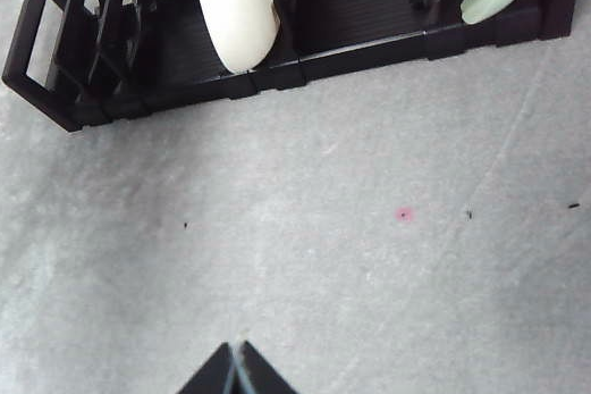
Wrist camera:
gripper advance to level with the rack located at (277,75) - 28.9 centimetres
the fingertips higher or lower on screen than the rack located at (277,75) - lower
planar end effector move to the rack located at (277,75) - 3.0 centimetres to the right, then 6.0 centimetres up
